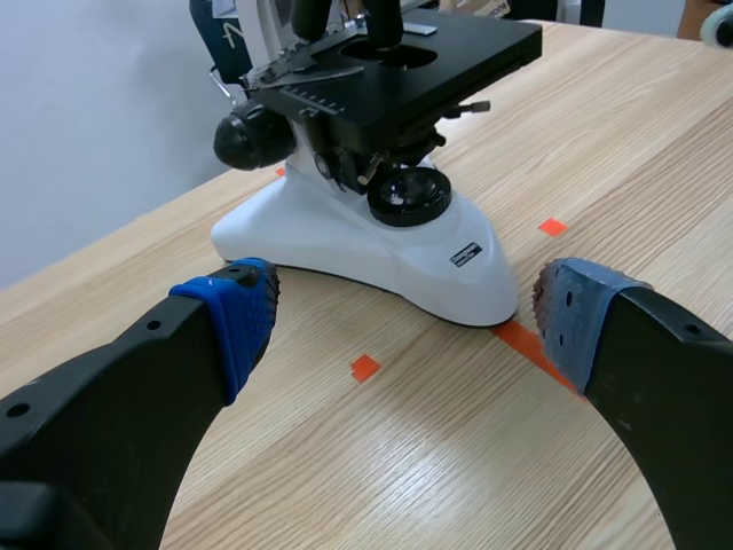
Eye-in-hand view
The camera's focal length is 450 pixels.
The depth of point (600, 187) is 0.434 m.
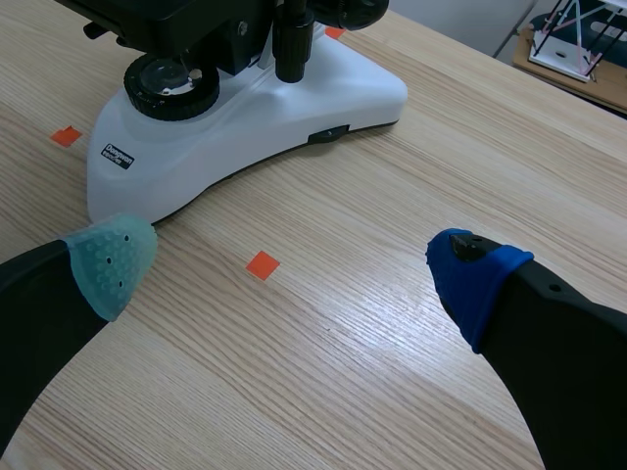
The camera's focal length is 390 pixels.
The depth of point (350, 110) is 0.341 m.
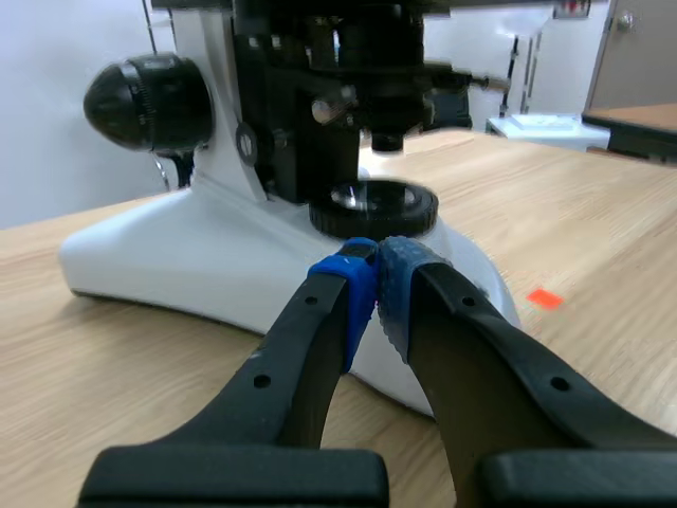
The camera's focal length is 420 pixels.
The depth of point (523, 352) is 0.072 m.
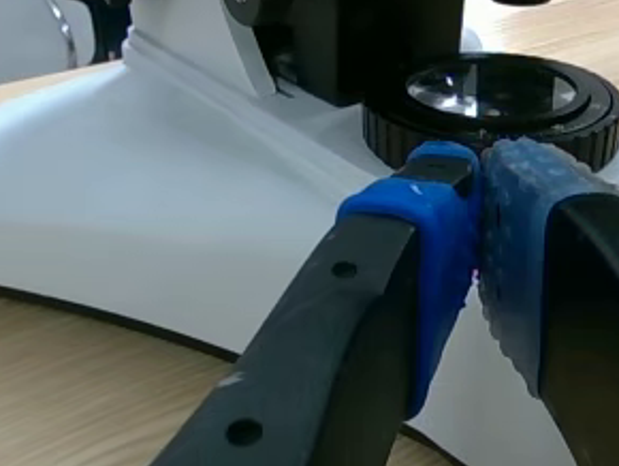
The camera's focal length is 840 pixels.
The depth of point (389, 223) is 0.101 m.
